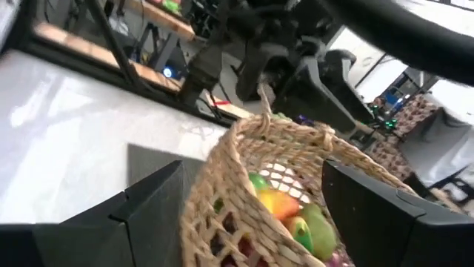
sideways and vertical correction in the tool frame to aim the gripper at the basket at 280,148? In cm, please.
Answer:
right by 7.6 centimetres; down by 13.3 centimetres
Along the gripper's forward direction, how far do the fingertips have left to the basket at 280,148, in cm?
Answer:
approx. 32.5 centimetres
